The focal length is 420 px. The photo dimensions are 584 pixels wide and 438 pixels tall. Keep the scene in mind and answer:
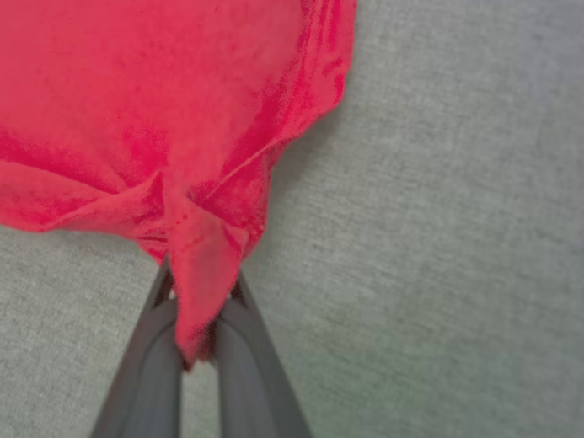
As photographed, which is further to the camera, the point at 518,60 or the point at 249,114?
the point at 518,60

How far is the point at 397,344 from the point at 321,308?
0.94 inches

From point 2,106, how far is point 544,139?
0.18 m

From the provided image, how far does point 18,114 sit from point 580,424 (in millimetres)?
196

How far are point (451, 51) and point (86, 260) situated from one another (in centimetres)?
14.5

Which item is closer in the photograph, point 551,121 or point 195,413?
point 195,413

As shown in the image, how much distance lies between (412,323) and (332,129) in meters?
0.07

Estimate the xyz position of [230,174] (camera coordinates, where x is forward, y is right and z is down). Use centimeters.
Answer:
(12.3, -1.8, -1.3)

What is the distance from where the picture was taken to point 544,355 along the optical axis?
134mm

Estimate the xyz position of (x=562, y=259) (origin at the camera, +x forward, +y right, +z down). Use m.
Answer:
(0.140, 0.078, 0.012)

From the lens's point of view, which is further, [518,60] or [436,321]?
[518,60]

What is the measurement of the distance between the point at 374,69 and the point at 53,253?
13.0 centimetres

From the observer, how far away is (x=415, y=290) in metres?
0.14

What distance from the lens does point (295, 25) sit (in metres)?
0.14

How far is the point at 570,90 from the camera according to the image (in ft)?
0.51

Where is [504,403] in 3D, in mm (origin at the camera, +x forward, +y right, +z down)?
(130, 59, 52)

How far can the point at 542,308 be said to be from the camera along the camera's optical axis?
13.7cm

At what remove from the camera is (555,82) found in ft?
0.51

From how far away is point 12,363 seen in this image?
12.5 cm

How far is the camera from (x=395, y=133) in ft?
0.48

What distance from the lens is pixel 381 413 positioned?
0.13 meters
